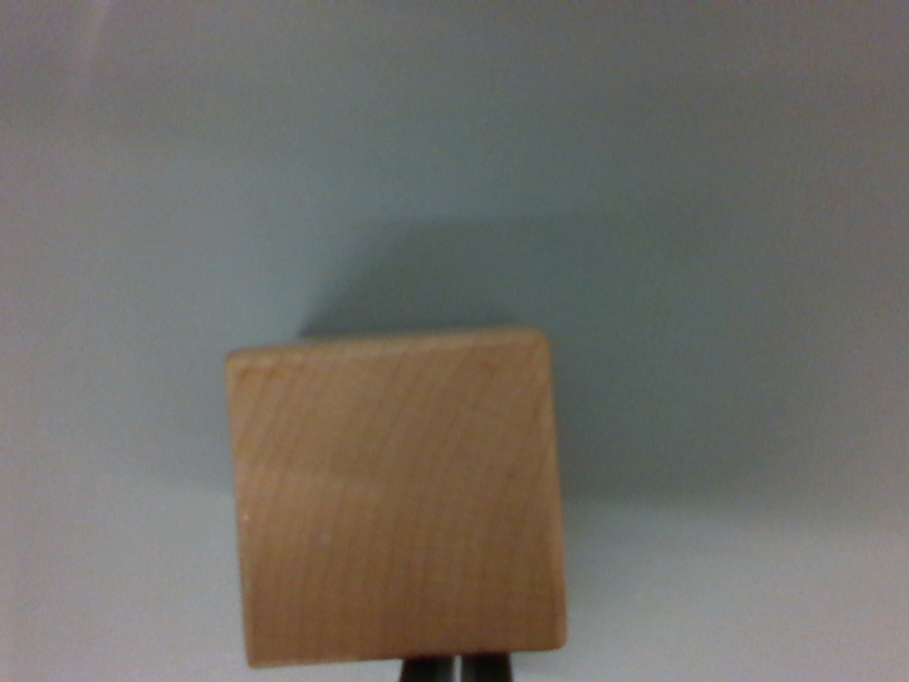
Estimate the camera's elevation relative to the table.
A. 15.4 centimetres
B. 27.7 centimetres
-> A. 15.4 centimetres
